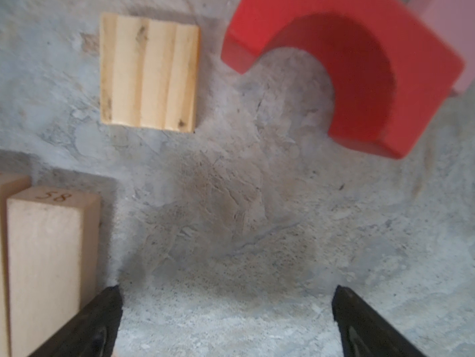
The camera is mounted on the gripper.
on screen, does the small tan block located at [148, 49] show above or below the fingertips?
Above.

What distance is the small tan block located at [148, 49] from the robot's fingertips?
9.2 cm.

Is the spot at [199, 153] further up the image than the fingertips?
Yes.

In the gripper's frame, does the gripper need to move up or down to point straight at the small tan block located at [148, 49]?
Up.

